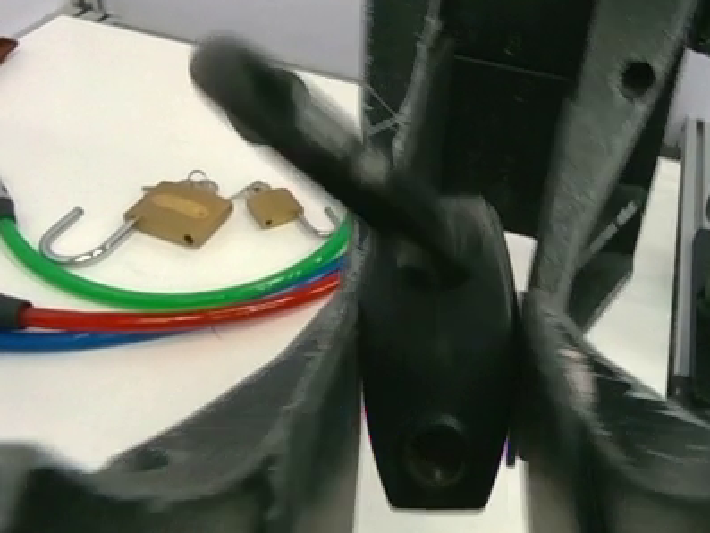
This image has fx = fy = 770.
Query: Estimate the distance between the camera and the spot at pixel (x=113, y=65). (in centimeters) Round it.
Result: 82
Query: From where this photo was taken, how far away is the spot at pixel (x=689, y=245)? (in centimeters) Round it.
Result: 63
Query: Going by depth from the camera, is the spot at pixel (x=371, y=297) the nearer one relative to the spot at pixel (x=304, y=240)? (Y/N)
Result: Y
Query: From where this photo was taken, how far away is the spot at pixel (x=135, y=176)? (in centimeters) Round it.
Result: 68
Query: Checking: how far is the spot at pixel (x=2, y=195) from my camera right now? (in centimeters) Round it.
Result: 62
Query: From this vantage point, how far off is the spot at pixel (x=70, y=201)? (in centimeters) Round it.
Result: 65
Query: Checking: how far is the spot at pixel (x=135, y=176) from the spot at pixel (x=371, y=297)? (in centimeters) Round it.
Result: 59
